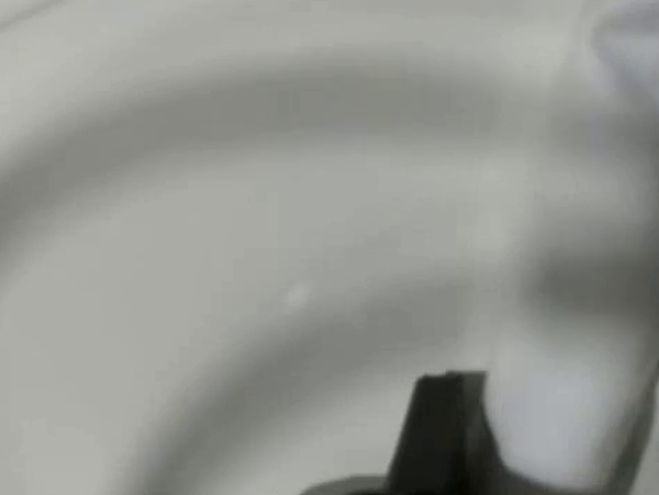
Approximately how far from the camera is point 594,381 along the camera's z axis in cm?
14.7

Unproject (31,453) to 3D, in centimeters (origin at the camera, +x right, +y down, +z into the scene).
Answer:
(-4.3, 3.1, 16.4)

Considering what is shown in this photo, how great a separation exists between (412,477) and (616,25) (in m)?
0.078

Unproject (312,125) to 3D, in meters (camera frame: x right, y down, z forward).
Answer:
(-0.002, -0.019, 0.162)

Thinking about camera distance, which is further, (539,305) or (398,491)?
(539,305)

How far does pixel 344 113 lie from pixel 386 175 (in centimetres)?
1.1

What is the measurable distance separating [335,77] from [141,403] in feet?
0.188

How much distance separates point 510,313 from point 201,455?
52mm

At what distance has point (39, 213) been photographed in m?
0.164

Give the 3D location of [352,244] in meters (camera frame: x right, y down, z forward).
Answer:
(0.004, 0.000, 0.161)

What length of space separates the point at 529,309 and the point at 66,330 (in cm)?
6.8

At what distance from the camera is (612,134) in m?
0.155

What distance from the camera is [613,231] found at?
15.1cm

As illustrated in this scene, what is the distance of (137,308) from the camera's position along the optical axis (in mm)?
162

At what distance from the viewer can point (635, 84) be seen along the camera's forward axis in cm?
15.6

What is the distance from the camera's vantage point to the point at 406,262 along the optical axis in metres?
0.161

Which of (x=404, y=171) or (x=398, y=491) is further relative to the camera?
(x=404, y=171)

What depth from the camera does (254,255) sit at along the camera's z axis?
0.162 metres

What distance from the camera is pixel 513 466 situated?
14.8cm
